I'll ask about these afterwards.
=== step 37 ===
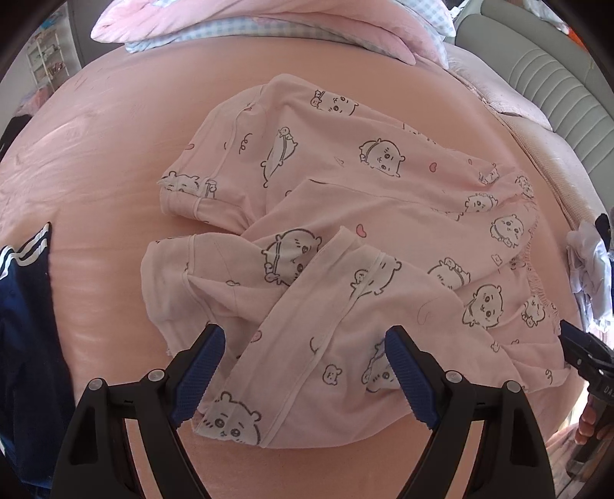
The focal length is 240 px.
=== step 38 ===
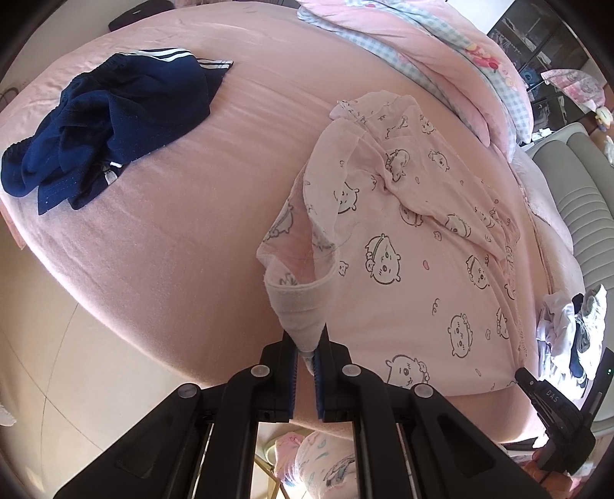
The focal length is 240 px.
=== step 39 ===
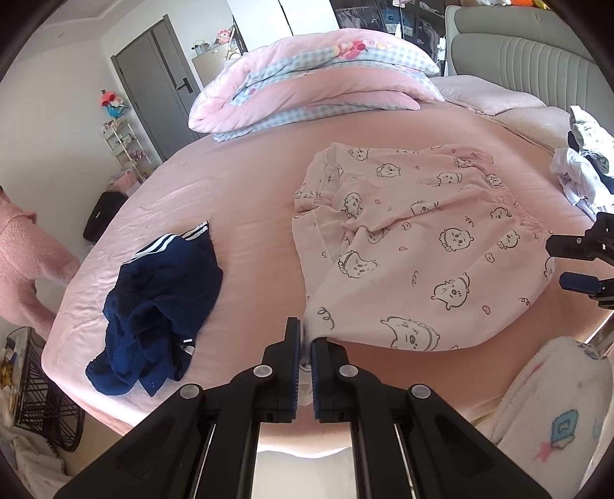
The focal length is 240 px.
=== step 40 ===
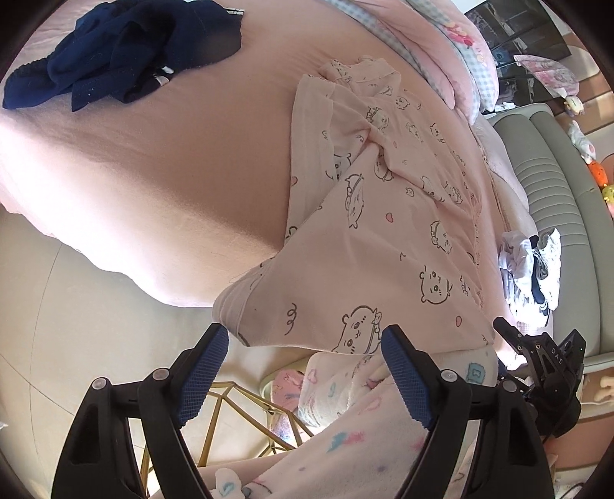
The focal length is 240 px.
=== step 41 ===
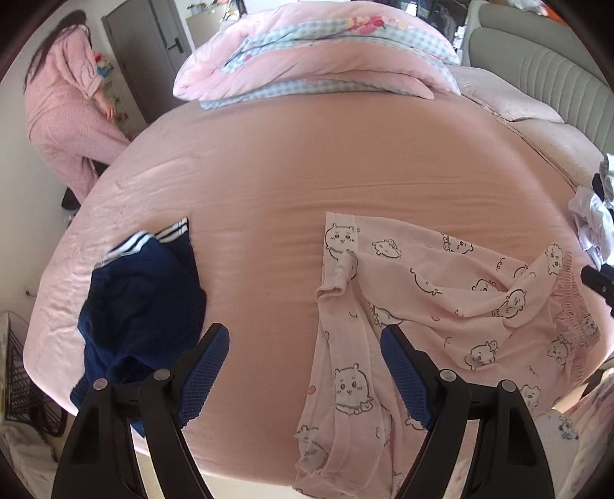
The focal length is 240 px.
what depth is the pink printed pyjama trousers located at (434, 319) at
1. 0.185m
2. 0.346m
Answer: 1.
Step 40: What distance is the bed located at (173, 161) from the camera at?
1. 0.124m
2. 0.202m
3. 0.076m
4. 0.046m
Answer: 1.
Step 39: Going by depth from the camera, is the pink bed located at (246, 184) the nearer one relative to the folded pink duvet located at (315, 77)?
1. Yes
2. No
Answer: 1.
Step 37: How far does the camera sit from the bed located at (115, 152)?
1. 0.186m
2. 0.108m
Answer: 1.
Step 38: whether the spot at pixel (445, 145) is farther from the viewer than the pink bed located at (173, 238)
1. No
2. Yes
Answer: 2.
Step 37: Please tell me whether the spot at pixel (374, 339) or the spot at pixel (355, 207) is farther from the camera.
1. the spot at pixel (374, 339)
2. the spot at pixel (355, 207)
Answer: 2.
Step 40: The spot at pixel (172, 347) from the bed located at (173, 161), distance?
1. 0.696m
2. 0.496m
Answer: 2.
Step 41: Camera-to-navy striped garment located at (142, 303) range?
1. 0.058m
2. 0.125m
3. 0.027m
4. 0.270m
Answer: 4.
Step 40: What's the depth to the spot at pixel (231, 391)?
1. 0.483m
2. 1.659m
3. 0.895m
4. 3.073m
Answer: 1.
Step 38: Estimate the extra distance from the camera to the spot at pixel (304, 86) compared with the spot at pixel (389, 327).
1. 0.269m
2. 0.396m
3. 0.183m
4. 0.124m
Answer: 4.
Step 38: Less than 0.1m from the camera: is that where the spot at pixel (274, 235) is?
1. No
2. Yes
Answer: 1.
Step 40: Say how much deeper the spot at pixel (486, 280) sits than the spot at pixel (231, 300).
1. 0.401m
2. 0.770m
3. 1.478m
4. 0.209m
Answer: 4.
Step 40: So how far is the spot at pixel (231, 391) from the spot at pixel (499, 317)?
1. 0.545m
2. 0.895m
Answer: 1.
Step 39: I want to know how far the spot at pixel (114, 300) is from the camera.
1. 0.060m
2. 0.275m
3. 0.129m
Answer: 2.
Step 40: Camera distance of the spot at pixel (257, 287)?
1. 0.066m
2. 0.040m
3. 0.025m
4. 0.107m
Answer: 4.
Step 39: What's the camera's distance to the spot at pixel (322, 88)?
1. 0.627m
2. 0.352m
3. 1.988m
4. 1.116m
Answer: 1.
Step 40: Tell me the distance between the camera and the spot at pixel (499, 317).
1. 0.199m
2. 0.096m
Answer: 1.
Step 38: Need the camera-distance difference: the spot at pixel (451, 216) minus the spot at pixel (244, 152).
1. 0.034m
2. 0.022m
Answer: 1.
